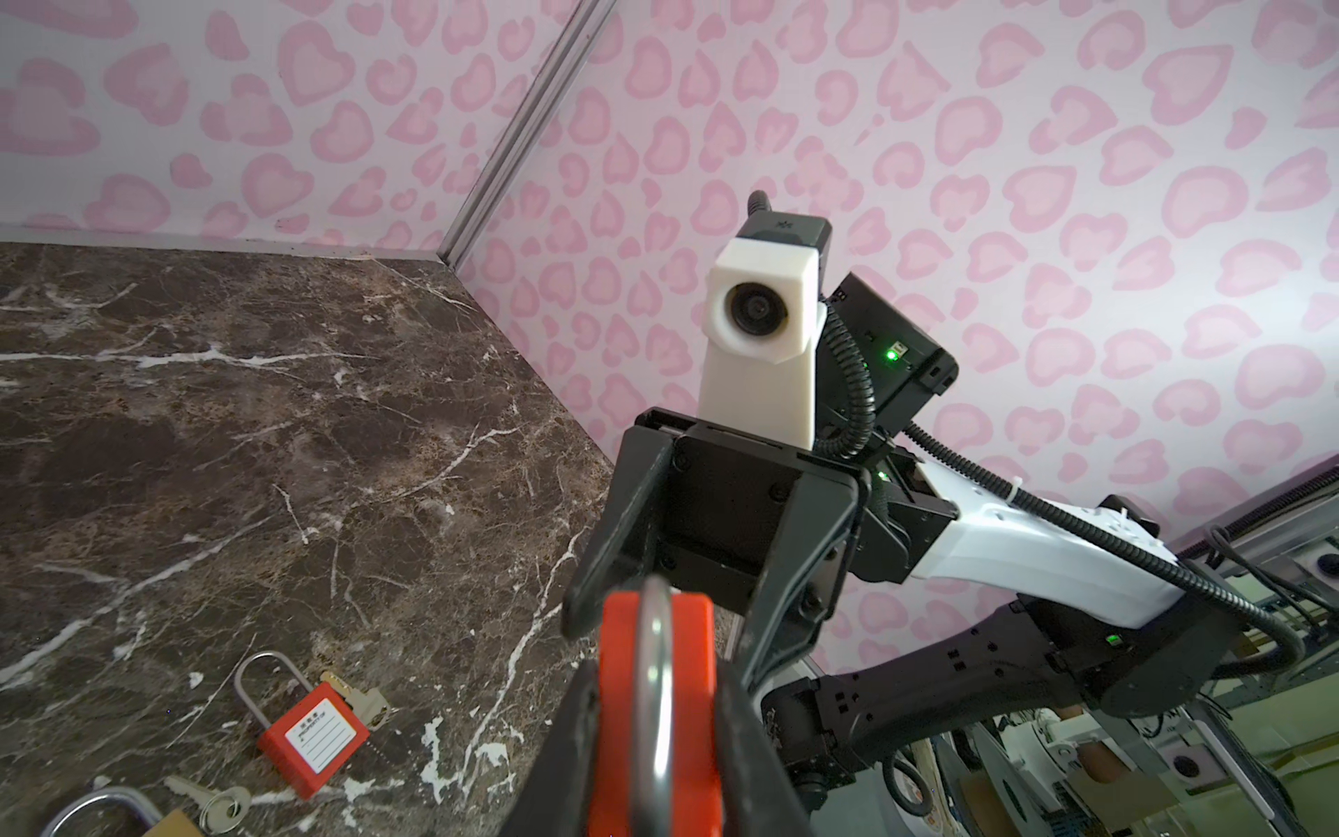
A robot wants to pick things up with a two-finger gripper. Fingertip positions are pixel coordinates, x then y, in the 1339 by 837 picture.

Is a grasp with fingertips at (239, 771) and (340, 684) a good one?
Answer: Yes

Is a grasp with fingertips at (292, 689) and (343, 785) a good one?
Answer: Yes

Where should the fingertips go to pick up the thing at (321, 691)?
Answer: [[262, 796], [353, 700]]

